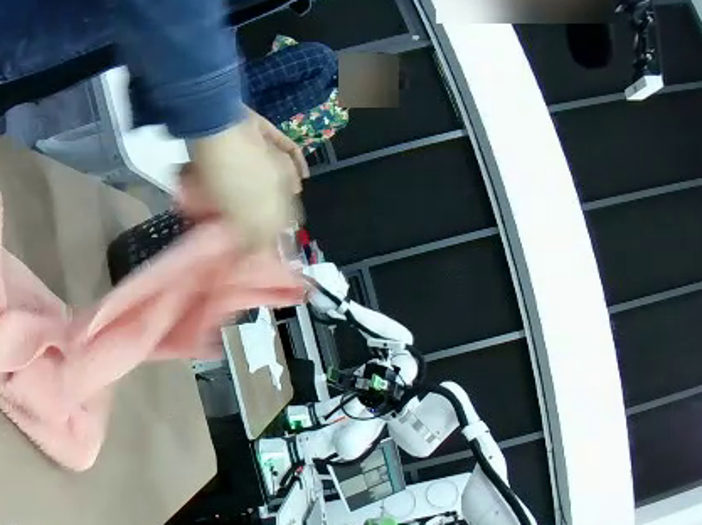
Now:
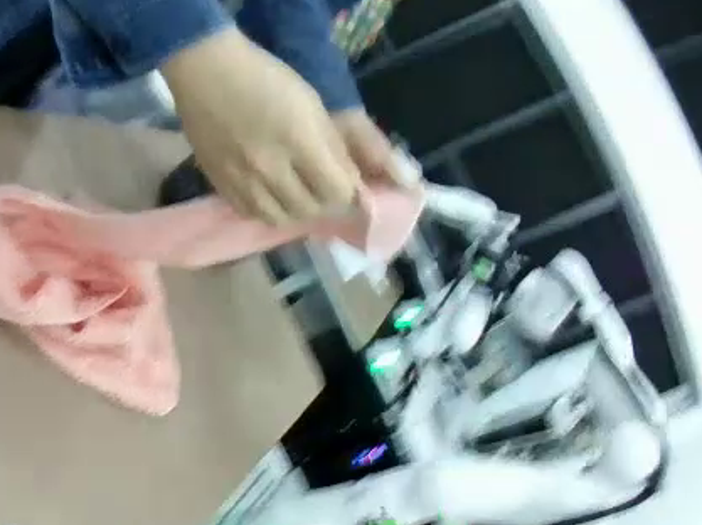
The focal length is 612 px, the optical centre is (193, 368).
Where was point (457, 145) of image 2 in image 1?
[369, 263]
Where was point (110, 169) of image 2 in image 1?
[72, 216]
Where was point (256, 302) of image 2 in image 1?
[176, 372]
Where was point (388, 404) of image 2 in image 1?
[269, 497]
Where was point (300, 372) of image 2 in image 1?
[205, 448]
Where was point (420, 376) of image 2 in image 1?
[302, 476]
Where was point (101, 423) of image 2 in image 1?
[25, 466]
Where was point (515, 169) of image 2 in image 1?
[425, 296]
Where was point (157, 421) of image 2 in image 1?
[74, 477]
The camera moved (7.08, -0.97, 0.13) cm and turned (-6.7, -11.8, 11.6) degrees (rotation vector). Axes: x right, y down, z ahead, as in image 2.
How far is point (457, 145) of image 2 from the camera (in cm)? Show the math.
Match in image 1: (369, 263)
Lens distortion: too large to triangulate
Depth by eye ~ 379.5 cm
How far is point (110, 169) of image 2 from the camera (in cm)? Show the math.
Match in image 1: (72, 216)
Lens distortion: too large to triangulate
Depth by eye ~ 88.4 cm
